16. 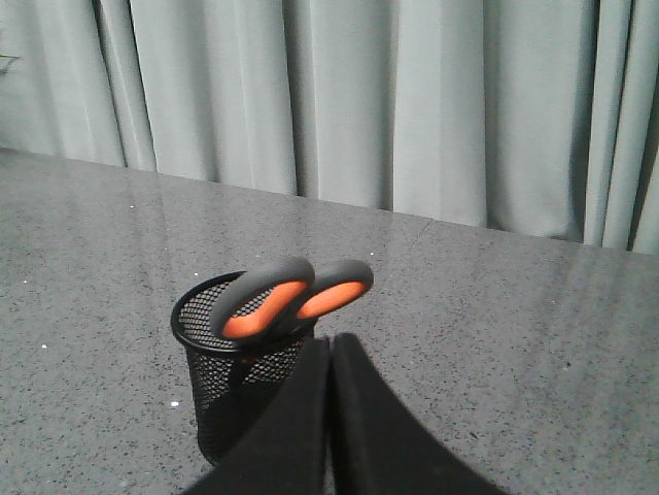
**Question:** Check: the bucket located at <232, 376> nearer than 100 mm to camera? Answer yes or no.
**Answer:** No.

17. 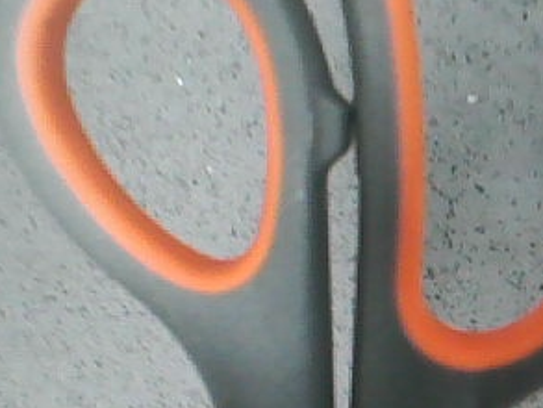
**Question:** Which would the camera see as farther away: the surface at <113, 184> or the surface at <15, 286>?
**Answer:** The surface at <15, 286>.

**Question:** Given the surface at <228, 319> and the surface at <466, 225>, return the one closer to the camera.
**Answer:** The surface at <228, 319>.

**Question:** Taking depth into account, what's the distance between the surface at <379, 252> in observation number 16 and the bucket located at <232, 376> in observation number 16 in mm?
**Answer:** 338 mm.

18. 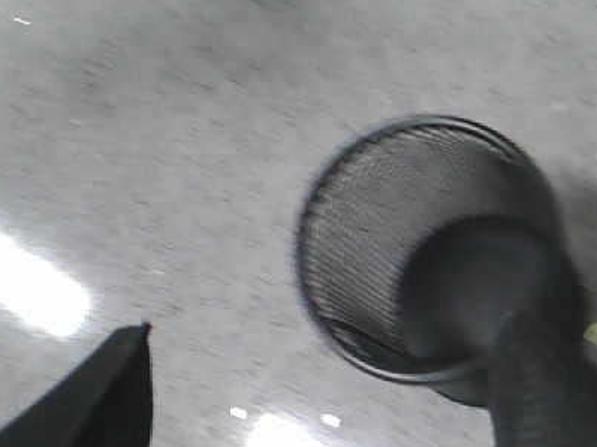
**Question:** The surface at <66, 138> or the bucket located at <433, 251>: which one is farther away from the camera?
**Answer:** The surface at <66, 138>.

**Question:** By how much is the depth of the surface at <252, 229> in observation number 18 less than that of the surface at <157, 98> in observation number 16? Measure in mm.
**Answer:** 436 mm.

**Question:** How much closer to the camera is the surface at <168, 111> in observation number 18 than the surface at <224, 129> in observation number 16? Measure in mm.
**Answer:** 386 mm.

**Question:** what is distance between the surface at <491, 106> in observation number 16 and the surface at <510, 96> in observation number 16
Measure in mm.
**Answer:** 25 mm.

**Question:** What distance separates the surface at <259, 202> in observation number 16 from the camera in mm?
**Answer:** 739 mm.

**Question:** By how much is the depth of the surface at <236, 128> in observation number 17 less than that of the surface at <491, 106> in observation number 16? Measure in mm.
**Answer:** 303 mm.

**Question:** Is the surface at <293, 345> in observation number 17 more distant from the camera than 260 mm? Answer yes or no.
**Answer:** No.

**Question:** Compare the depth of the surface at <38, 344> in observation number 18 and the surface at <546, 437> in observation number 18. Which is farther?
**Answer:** The surface at <38, 344> in observation number 18.

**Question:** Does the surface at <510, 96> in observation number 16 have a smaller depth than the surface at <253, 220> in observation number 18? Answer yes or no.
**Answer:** No.

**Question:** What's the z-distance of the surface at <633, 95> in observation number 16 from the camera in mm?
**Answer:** 550 mm.

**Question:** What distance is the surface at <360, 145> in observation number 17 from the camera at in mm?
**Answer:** 104 mm.

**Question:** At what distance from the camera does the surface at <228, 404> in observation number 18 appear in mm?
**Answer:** 352 mm.

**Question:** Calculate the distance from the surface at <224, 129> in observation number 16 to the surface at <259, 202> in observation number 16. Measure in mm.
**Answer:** 161 mm.

